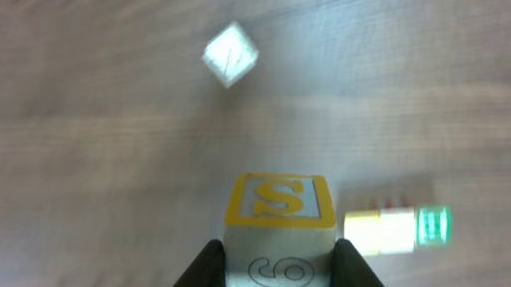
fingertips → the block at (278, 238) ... 0.015 m.
